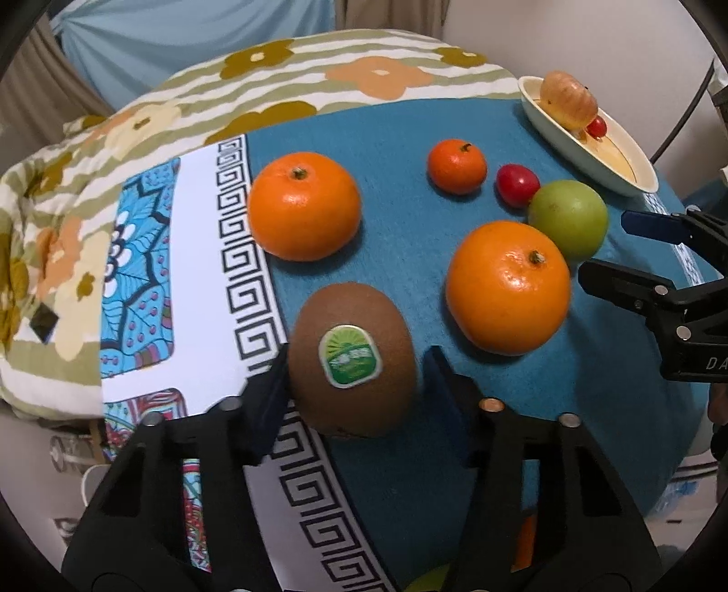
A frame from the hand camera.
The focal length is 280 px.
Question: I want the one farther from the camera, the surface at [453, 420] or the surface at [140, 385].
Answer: the surface at [140, 385]

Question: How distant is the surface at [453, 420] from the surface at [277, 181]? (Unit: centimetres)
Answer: about 11.6 cm

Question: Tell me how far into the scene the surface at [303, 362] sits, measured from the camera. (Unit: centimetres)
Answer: about 9.2 cm

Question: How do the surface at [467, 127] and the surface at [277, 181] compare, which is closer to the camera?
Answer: the surface at [277, 181]

